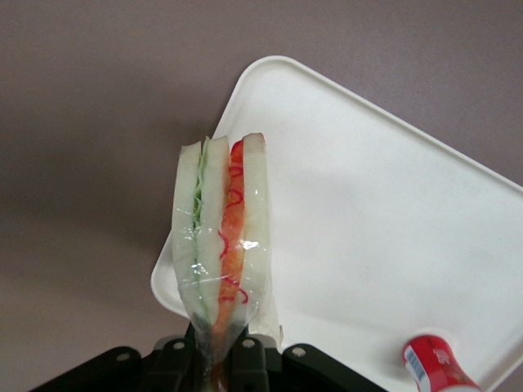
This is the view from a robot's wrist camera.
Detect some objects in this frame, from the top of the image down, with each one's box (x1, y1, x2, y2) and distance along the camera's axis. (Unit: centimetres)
- white plastic tray: [215, 56, 523, 392], 30.0 cm
- red can: [403, 335, 481, 392], 29.7 cm

